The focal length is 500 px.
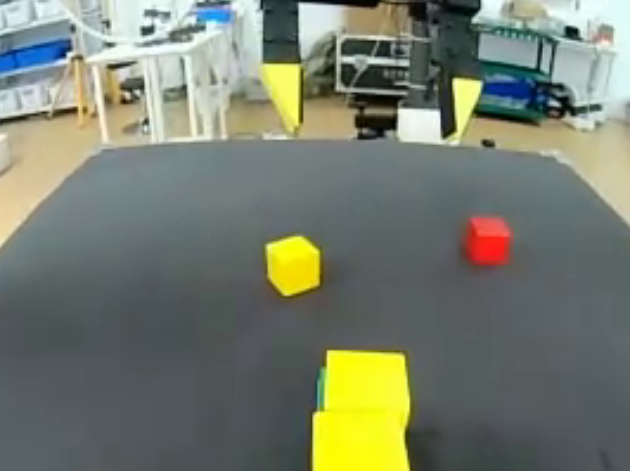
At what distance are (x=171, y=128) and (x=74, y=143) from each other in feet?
2.460

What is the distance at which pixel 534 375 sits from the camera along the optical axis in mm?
295

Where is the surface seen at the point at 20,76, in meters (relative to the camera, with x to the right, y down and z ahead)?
(-2.754, -1.616, 4.010)

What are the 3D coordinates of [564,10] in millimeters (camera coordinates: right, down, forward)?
(2238, -2152, 3859)

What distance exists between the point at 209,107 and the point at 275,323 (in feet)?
9.091

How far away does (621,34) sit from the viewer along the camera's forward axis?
3869 millimetres

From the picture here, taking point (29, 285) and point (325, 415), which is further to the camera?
point (29, 285)

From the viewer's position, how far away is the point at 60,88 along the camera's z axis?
4070 mm

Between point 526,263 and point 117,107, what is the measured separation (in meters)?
4.220

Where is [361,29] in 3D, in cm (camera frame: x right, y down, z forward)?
(35.8, -165.4, 374.6)

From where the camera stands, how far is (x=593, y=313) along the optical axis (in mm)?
353

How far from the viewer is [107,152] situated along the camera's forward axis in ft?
2.207

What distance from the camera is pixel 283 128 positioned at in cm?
336.4

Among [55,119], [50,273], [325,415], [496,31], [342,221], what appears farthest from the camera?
[55,119]

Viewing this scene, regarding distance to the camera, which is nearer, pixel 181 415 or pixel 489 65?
pixel 181 415

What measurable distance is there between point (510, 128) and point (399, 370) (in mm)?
3771

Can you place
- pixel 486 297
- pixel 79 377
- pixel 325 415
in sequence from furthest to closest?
1. pixel 486 297
2. pixel 79 377
3. pixel 325 415

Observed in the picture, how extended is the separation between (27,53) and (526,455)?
4.881m

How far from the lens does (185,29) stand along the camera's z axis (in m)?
2.442

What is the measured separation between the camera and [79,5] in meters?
3.688

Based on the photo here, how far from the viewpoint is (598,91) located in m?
4.019

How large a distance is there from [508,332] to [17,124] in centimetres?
484.6

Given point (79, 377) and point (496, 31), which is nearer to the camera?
point (79, 377)
